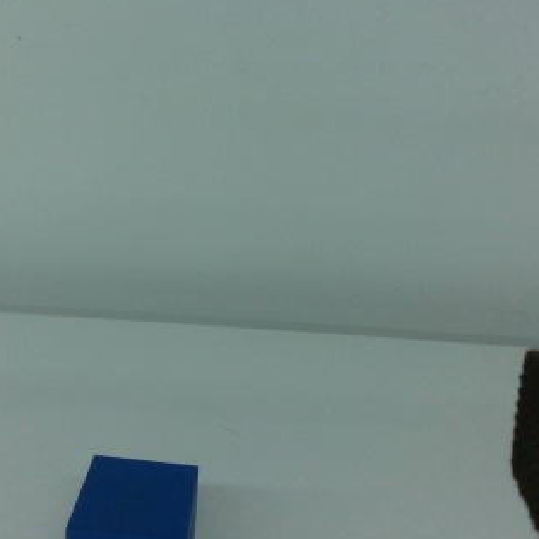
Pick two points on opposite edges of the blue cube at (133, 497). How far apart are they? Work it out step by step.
Physical size ≈ 5.6 cm
Edges: (79, 497), (195, 497)
Size in pixels = 195 − 79 = 116 px
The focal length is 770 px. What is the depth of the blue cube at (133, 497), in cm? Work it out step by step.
Distance = focal length × physical size / size in pixels = 770 × 5.6 / 116 = 37.2 cm
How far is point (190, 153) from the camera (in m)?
0.608
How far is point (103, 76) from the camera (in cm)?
58.6
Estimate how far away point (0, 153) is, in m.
0.610
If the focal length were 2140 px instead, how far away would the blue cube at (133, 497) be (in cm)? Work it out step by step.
Distance = focal length × physical size / size in pixels = 2140 × 5.6 / 116 = 103.3 cm
